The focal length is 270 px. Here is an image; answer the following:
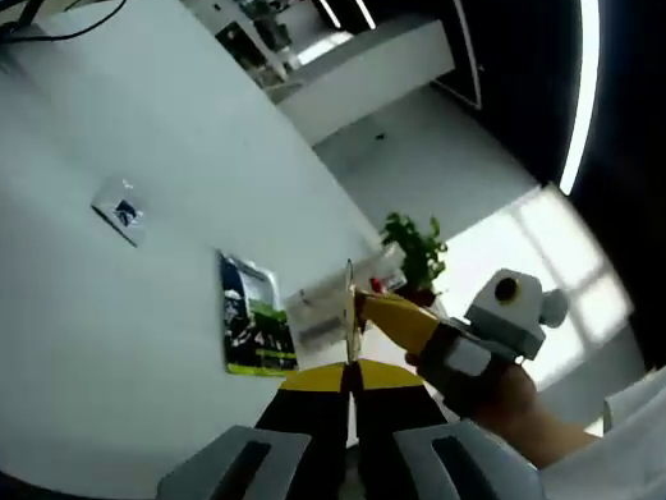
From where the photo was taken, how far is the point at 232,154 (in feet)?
1.576

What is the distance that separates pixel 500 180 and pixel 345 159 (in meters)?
2.016

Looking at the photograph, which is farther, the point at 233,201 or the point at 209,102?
the point at 209,102

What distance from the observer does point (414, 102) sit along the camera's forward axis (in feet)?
11.314

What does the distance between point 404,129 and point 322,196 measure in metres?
2.930

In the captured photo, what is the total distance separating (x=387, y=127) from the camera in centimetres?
344.8

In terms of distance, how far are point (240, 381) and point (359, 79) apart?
310.0cm

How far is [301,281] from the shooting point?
492mm

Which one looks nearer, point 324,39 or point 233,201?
point 233,201

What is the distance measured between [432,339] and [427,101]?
13.487 feet

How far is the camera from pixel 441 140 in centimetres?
305.3

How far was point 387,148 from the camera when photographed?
331.5 cm

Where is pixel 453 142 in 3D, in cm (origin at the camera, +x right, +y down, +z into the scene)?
(150.4, -133.7, 297.5)

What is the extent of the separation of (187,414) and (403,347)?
18.1cm

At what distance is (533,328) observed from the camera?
0.564 feet

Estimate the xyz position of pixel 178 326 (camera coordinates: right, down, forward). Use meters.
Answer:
(-0.142, 0.072, 0.214)

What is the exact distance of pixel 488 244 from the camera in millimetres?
2433

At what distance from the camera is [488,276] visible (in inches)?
92.03

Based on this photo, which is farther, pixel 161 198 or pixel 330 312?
pixel 330 312

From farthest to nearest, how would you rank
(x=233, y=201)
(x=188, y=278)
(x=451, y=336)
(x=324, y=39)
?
(x=324, y=39)
(x=233, y=201)
(x=188, y=278)
(x=451, y=336)

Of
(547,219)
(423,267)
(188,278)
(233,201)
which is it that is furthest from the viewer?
(547,219)

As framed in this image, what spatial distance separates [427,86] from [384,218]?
236.3 centimetres

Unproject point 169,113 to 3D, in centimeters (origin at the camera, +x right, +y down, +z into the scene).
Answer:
(-26.2, -21.1, 33.1)
